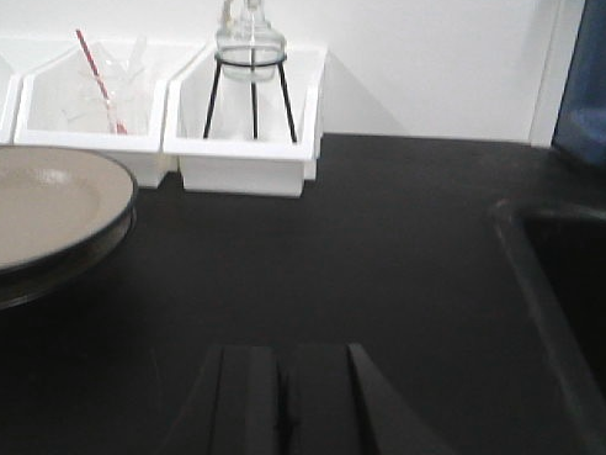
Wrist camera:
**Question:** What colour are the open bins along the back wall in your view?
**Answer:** The open bins are white.

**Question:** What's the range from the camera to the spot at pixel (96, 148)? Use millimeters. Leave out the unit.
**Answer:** 629

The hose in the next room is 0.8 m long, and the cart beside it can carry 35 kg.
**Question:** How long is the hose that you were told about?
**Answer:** 0.8 m

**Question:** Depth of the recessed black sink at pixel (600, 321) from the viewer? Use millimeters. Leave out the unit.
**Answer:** 677

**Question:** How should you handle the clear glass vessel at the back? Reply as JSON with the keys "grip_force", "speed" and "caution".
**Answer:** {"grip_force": "gentle", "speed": "slow", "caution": "Glass can break, so lift it clear of its stand without knocking it."}

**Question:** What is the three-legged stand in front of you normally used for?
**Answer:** It is used to hold a vessel up off the surface, often so that it can be heated from below.

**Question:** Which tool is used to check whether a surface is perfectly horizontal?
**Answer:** A spirit level

